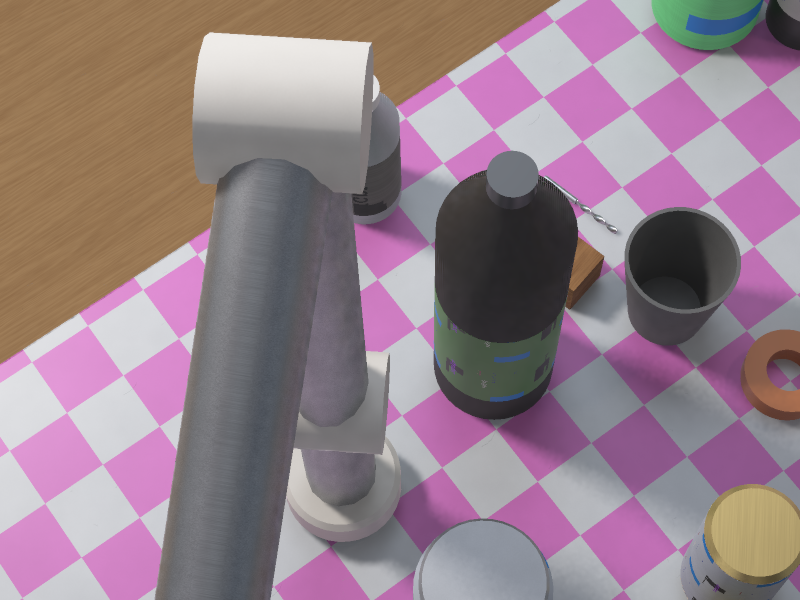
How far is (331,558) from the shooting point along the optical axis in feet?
4.09

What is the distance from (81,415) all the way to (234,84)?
2.046ft

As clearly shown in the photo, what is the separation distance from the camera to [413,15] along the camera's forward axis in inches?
90.42

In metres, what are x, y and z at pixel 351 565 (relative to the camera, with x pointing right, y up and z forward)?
(-0.034, -0.187, 1.246)

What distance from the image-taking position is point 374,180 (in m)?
1.28

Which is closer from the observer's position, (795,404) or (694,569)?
(694,569)

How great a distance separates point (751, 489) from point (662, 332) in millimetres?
171

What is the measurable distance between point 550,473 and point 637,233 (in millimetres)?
183

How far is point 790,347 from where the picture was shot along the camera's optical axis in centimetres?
128.4

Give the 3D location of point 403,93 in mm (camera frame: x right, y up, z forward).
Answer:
(4, 263, 2253)

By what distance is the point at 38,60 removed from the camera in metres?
2.28

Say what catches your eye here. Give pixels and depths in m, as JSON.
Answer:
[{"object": "can", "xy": [743, 546], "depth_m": 1.123}]

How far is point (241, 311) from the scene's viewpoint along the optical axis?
2.372 ft

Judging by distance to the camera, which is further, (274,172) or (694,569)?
(694,569)

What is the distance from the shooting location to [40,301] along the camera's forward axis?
2149 millimetres

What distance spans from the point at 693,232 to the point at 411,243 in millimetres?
215

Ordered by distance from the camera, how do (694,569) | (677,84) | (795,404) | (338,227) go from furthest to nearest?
(677,84)
(795,404)
(694,569)
(338,227)

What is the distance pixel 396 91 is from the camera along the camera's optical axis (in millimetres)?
2254
